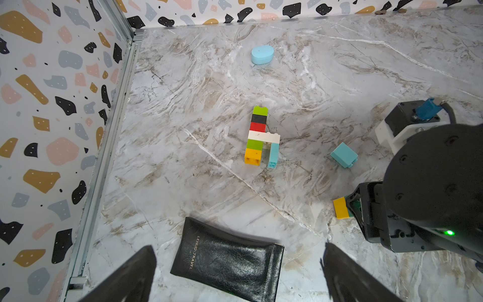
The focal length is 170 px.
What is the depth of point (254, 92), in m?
0.427
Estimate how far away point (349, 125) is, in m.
0.386
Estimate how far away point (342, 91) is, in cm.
41.9
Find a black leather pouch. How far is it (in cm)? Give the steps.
Position in the image: (235, 263)
Edges: (179, 246), (278, 277)
Size in the image = √((278 - 179)² + (277 - 246)²) = 104 px
True size ≈ 17.2 cm
Distance = focal length · true size / size in the image = 170 · 17.2 / 104 = 28.1 cm
